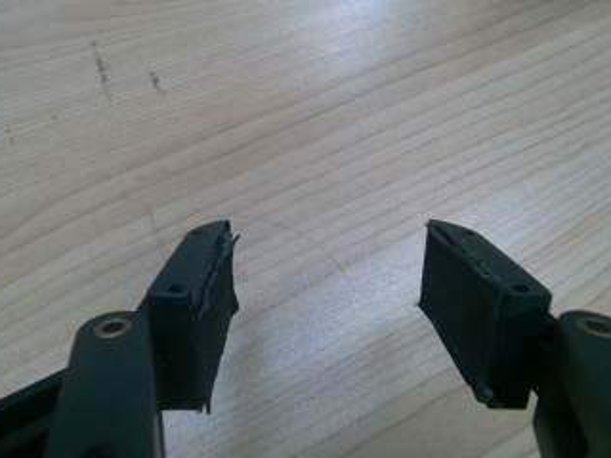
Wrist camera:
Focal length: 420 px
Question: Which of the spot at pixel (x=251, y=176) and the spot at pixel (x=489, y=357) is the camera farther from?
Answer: The spot at pixel (x=251, y=176) is further away.

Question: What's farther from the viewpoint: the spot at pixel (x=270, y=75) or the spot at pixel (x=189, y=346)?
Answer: It would be the spot at pixel (x=270, y=75).

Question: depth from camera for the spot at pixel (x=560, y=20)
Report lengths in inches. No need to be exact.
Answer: 8 inches from the camera.

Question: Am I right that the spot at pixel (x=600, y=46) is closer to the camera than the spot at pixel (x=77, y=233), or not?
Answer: no

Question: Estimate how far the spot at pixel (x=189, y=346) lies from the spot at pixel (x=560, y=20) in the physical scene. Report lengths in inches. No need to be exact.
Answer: Just about 9 inches.

